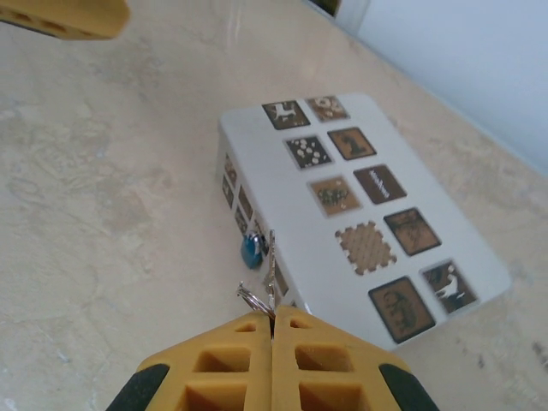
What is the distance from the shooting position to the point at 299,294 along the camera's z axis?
0.766ft

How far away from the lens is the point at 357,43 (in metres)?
0.616

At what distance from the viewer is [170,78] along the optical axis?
0.459m

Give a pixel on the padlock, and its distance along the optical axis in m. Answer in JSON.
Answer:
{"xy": [252, 248], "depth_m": 0.296}

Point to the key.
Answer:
(271,274)

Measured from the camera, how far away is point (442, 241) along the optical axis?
0.280 meters

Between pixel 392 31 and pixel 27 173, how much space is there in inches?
25.88

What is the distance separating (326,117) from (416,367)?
250 mm

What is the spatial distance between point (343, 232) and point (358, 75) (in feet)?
1.251

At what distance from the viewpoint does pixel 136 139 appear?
387 mm

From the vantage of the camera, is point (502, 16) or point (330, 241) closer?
point (330, 241)

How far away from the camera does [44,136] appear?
1.196ft

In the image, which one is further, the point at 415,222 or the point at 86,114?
the point at 86,114

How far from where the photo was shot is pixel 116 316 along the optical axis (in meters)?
0.278

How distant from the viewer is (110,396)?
24.7 centimetres

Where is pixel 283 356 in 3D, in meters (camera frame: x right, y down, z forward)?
(0.002, 0.031, 0.067)

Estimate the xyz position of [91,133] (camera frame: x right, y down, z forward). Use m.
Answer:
(-0.205, -0.080, 0.380)

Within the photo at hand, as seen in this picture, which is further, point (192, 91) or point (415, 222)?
point (192, 91)

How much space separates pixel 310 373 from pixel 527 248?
0.466 m
